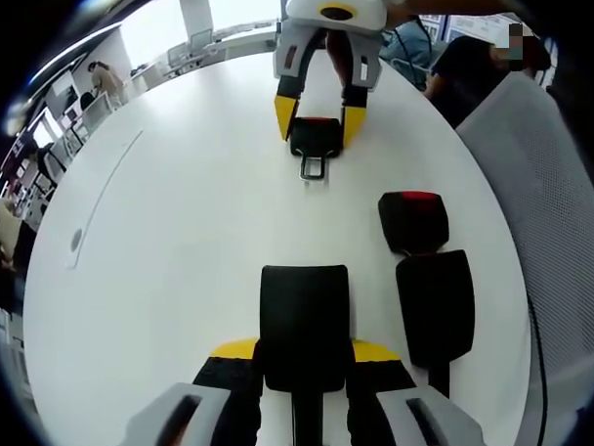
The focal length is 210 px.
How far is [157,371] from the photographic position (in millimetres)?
108

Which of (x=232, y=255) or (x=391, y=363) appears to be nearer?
(x=391, y=363)

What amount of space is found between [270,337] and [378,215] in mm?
129

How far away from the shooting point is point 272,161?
0.672 feet

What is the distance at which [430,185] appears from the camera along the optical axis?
186 millimetres

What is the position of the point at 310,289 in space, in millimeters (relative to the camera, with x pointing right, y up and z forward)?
(7, -36, 107)

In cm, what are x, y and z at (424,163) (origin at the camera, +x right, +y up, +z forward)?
(14.6, 7.2, 20.2)

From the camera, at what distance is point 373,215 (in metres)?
0.169

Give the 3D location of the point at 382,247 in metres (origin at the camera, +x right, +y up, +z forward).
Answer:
(0.067, -0.019, 0.154)

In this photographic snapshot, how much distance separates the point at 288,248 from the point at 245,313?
0.190ft

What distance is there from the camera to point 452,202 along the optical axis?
0.573ft

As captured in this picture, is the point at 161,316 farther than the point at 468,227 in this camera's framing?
No

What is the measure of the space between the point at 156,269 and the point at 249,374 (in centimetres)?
13.9

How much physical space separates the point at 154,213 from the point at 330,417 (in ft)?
0.791

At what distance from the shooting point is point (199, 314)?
0.133 metres

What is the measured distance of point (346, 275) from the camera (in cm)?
11.1

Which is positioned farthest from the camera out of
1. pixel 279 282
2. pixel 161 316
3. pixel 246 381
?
pixel 161 316

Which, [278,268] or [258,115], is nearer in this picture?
[278,268]

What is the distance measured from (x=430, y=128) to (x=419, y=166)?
0.358 ft

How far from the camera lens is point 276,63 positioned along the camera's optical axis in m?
0.161

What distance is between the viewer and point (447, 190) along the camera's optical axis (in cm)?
18.3

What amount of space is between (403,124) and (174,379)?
1.247ft

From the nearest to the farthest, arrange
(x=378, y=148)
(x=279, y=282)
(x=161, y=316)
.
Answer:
(x=279, y=282) → (x=161, y=316) → (x=378, y=148)
